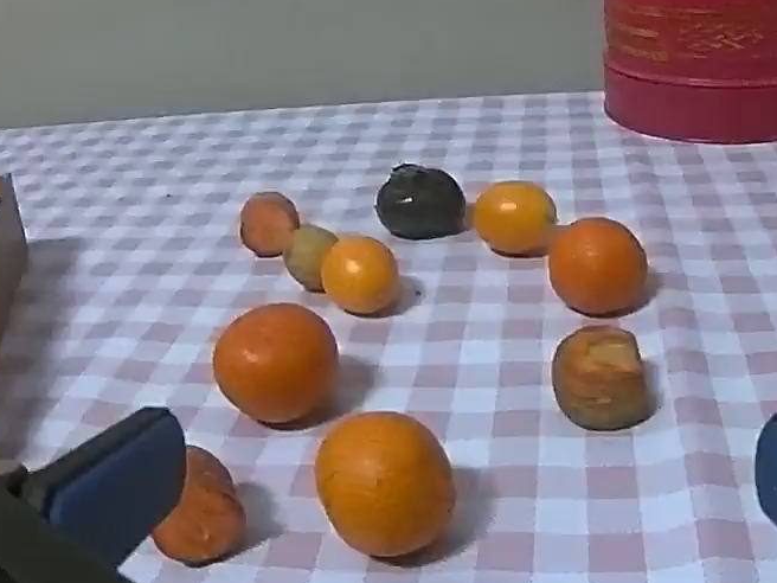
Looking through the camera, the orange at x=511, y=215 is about 38 centimetres away.
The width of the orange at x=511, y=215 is 4 centimetres.
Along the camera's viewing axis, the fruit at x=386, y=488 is 21 centimetres out.
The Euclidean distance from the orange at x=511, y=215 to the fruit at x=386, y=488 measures 19 centimetres.
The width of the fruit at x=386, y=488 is 3 centimetres.
